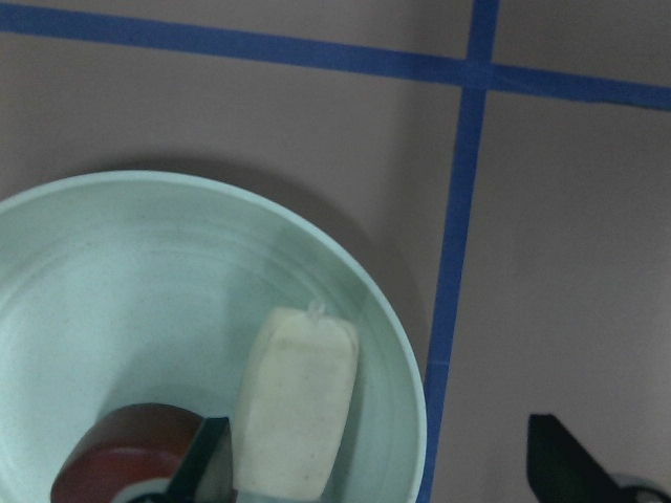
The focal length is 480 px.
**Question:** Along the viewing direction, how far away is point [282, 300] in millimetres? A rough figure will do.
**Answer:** approximately 191 mm

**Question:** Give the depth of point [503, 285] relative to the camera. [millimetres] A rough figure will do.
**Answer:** approximately 204 mm

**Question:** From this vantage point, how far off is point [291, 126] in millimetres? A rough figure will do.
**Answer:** approximately 187 mm

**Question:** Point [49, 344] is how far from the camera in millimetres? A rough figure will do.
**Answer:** approximately 190 mm

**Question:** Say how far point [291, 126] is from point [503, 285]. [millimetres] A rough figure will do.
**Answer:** approximately 109 mm

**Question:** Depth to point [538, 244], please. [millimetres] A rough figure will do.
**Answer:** approximately 202 mm

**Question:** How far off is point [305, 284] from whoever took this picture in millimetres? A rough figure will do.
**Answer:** approximately 184 mm

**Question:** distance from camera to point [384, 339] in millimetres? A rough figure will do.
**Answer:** approximately 179 mm

